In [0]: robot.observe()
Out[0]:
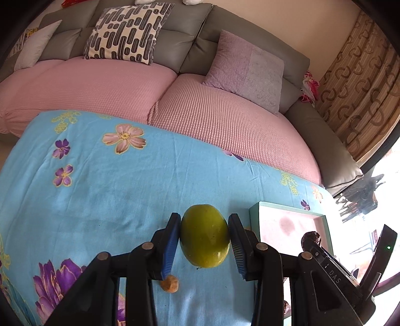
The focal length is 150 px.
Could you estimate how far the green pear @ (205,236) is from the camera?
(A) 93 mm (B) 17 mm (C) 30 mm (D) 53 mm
A
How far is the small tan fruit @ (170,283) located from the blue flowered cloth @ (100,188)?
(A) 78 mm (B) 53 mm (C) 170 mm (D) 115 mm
C
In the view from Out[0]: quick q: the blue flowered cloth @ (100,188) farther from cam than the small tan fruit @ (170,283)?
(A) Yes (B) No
A
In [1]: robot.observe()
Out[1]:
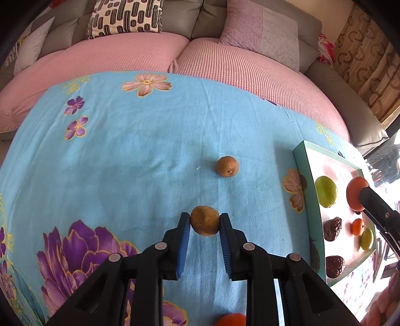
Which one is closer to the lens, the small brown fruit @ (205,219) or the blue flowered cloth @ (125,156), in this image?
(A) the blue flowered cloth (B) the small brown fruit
B
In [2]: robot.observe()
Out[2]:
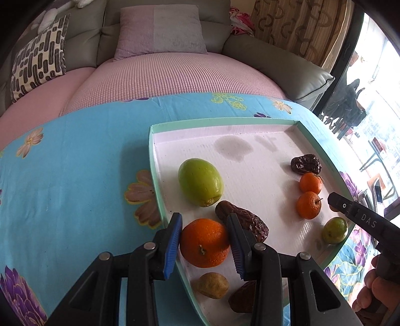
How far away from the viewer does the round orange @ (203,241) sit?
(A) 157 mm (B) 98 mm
B
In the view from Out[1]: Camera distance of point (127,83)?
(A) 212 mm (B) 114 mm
A
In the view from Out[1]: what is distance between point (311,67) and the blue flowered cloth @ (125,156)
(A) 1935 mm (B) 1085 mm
B
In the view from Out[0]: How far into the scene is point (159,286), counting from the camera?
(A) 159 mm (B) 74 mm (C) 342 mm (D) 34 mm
A
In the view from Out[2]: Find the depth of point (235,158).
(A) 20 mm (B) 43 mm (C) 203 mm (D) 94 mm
C
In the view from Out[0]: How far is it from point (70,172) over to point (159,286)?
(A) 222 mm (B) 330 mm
A
